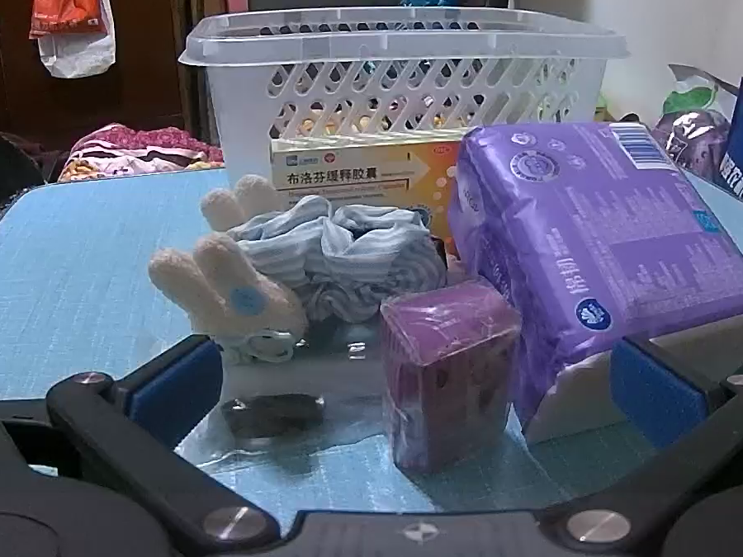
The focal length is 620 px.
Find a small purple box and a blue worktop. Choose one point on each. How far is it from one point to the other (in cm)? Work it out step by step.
Small purple box: at (447, 371), depth ≈ 18.8 cm
Blue worktop: at (85, 227), depth ≈ 39.3 cm
Offset in the image plane ≈ 24.6 cm
Depth offset = 39.3 - 18.8 = 20.5 cm
Distance = √(offset in the image plane² + depth offset²) = √(24.6² + 20.5²) = 32.0 cm
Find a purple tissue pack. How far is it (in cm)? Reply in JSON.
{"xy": [603, 260], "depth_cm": 20.9}
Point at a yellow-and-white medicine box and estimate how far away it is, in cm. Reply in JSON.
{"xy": [366, 173], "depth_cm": 34.8}
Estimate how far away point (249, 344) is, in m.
0.237
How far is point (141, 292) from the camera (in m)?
0.320
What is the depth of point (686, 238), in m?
0.219
